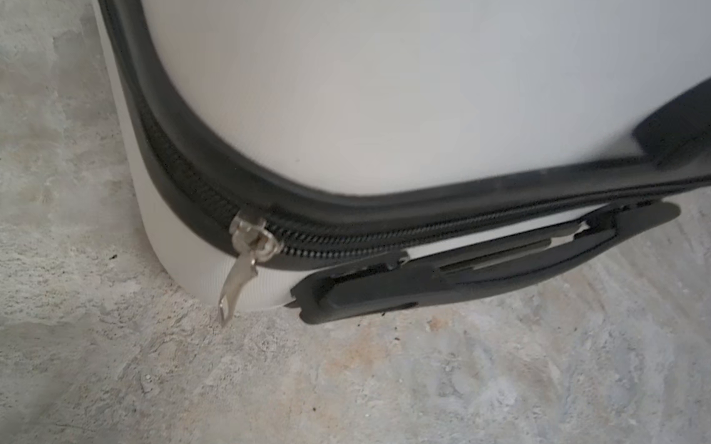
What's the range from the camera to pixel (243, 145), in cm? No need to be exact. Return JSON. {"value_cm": 8}
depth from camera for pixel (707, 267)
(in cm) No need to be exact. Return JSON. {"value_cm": 43}
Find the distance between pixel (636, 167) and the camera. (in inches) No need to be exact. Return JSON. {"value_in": 5}
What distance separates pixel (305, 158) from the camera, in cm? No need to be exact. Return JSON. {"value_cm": 8}
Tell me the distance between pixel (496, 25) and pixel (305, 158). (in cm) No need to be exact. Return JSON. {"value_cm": 4}
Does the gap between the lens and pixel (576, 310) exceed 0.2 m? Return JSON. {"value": true}
